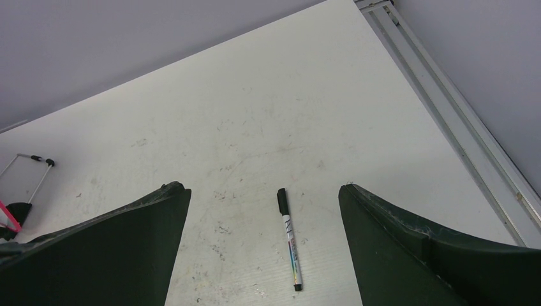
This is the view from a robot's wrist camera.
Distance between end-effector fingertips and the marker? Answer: 0.271 m.
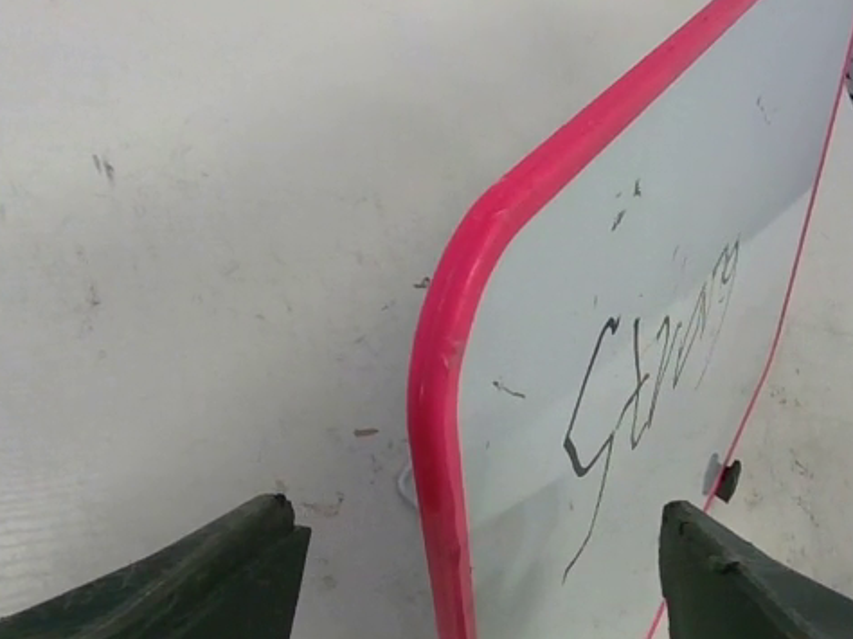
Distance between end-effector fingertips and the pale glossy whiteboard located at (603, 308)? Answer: 0.047 m.
